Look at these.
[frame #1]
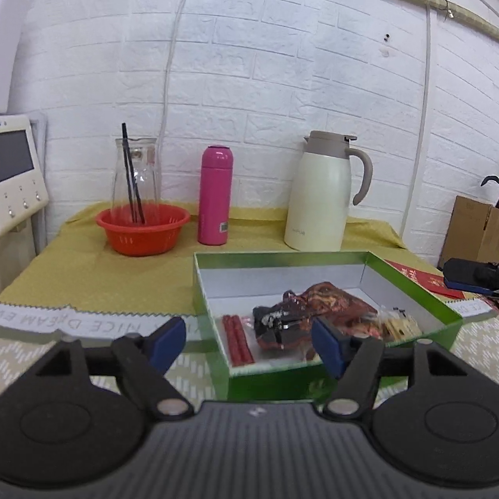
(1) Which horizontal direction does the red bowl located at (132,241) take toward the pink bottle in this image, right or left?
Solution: right
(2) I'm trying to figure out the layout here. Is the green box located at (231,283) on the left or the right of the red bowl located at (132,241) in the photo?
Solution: right
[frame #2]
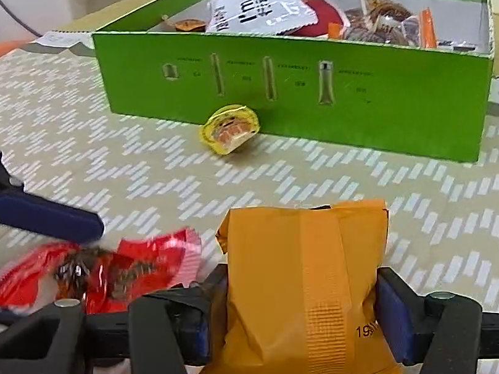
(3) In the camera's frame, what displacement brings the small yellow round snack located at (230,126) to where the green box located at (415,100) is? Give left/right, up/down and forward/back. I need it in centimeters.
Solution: right: 10.8, then up: 1.2, then back: 3.0
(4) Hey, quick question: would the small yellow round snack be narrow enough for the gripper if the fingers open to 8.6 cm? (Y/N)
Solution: Y
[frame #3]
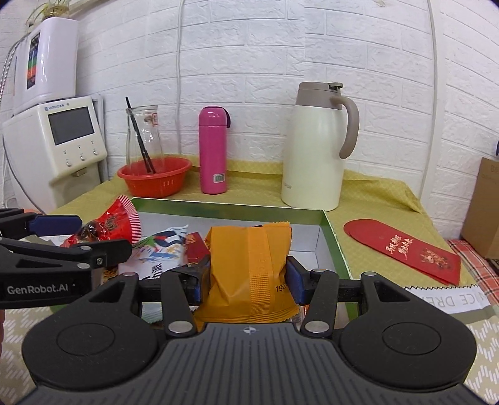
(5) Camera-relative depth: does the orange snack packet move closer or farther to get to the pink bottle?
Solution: farther
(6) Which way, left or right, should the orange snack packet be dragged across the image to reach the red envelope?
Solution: right
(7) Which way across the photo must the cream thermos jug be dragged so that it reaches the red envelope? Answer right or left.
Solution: right
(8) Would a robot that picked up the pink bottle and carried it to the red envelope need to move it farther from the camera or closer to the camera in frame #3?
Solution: closer
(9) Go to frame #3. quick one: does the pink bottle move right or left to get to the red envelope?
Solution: right
